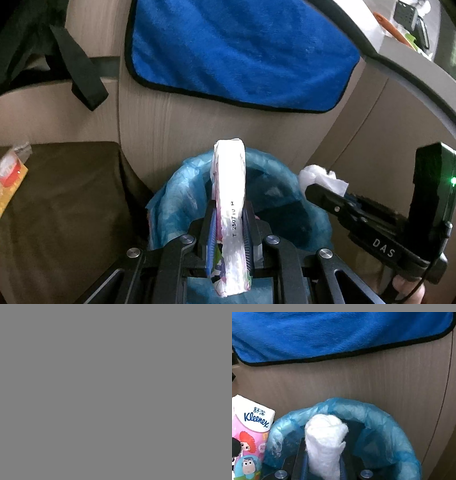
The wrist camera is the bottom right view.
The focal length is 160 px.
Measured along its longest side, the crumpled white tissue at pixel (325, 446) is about 45 millimetres.
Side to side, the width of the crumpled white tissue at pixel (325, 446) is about 23 millimetres.
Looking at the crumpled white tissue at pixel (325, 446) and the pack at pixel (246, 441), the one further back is the pack.
